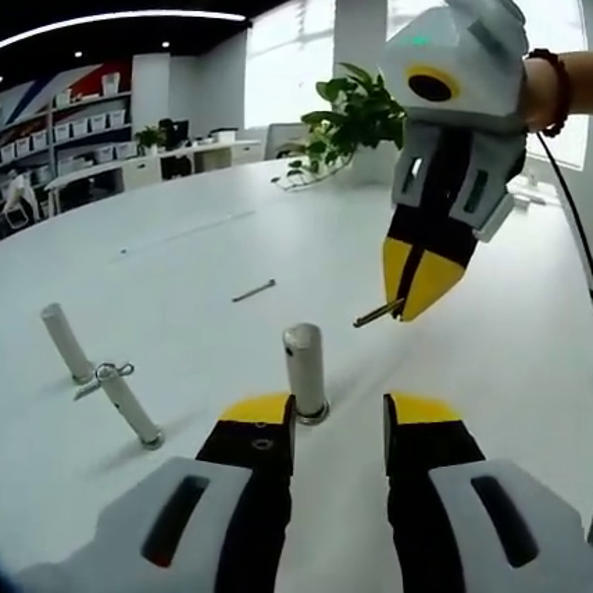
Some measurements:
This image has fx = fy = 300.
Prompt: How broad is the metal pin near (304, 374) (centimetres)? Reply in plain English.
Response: The breadth of the metal pin near (304, 374) is about 1.9 centimeters.

